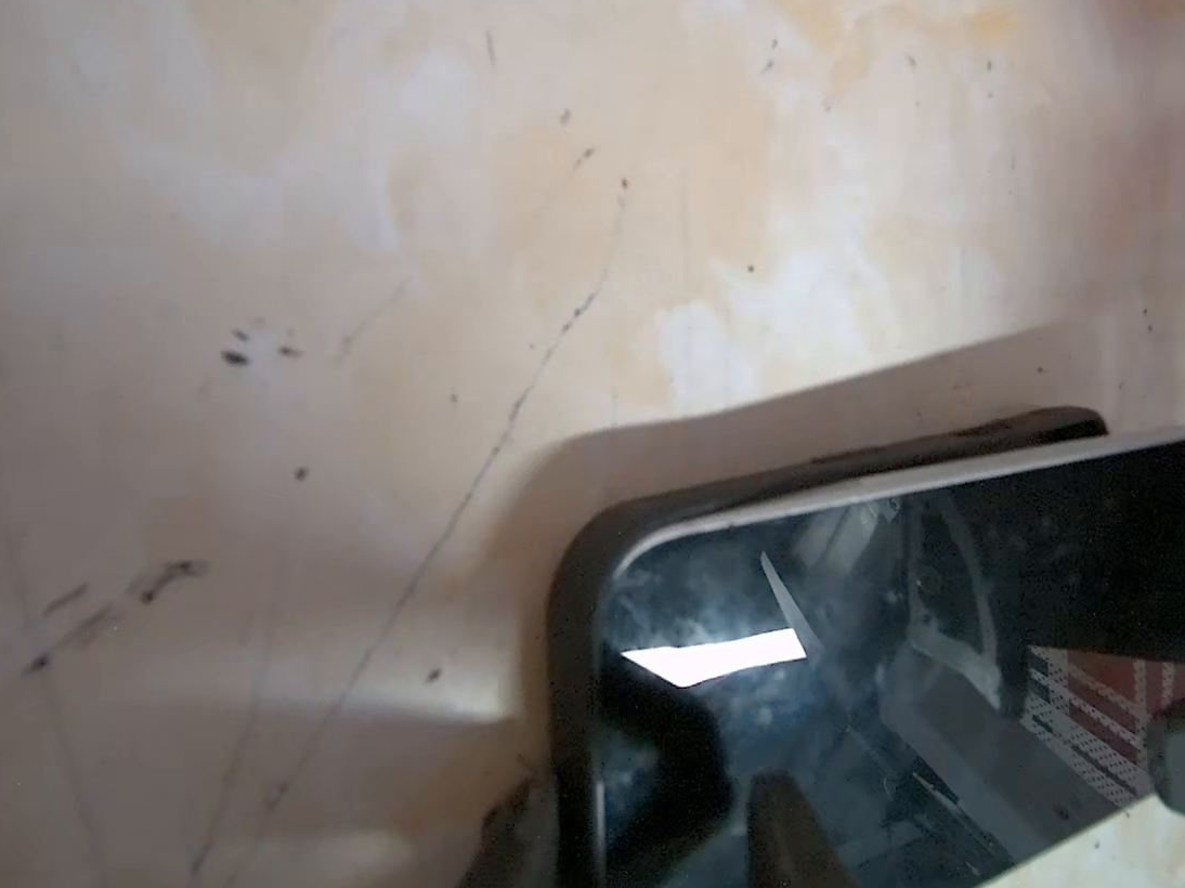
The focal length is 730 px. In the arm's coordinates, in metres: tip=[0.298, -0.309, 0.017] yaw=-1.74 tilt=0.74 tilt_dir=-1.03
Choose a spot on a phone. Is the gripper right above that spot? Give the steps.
Phone: pixel (928, 621)
Where the gripper would land: (645, 827)
Error right in the picture ≈ 0.050 m
Error up in the picture ≈ 0.018 m
Picture right, in the arm's axes = (cos(yaw), sin(yaw)) = (cos(-1.74), sin(-1.74)) = (-0.168, -0.986)
Picture up, in the arm's axes = (-sin(yaw), cos(yaw)) = (0.986, -0.168)
Move = error right × picture right + error up × picture up = 0.050 × (-0.168, -0.986) + 0.018 × (0.986, -0.168) = (0.009, -0.052) m
New position = tip + move = (0.298, -0.309) + (0.009, -0.052) = (0.307, -0.361) m
Distance to move = √(0.009² + (-0.052)²) = 0.053 m
Lined up (within 0.02 m)? 0.053 ≥ 0.02, so no
